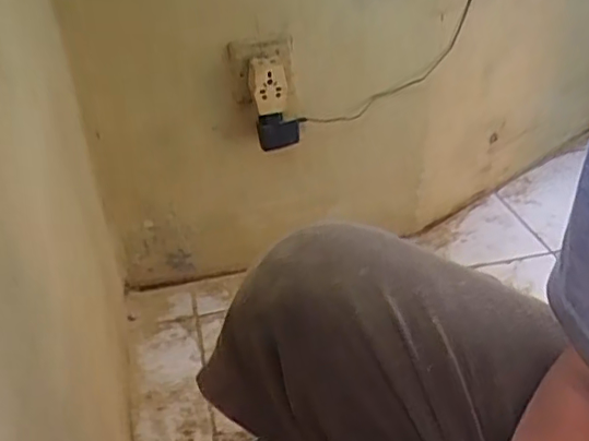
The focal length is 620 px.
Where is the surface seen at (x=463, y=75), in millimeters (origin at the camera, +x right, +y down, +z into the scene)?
(289, -247, 1054)

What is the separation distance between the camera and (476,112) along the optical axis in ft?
3.676

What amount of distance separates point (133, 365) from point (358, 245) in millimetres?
558

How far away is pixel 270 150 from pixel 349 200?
188 millimetres

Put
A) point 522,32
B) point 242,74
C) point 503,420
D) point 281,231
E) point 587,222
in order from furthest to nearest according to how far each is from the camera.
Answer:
1. point 522,32
2. point 281,231
3. point 242,74
4. point 503,420
5. point 587,222

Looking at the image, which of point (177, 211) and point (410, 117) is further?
point (410, 117)

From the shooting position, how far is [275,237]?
98.1 cm

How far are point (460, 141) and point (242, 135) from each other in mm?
445

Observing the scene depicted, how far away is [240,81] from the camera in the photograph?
87.9cm

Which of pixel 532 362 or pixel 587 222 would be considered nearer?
pixel 587 222

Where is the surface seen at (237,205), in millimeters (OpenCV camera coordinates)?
(-86, -22, 927)

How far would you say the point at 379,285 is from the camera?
36.7 cm

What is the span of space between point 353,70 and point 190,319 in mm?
446

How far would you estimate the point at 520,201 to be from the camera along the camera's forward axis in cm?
124.4

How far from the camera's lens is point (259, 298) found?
369mm

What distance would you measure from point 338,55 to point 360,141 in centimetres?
14.0

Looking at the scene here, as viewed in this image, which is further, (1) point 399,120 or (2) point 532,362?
(1) point 399,120

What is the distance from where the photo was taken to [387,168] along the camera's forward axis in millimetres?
1019

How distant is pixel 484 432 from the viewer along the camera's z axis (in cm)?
35.2

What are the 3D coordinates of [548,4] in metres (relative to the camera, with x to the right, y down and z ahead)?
(0.484, -0.412, 1.181)

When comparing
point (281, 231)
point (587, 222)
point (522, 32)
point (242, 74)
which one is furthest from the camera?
point (522, 32)

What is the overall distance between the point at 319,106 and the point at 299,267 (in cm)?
58.0

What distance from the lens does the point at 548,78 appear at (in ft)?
4.126
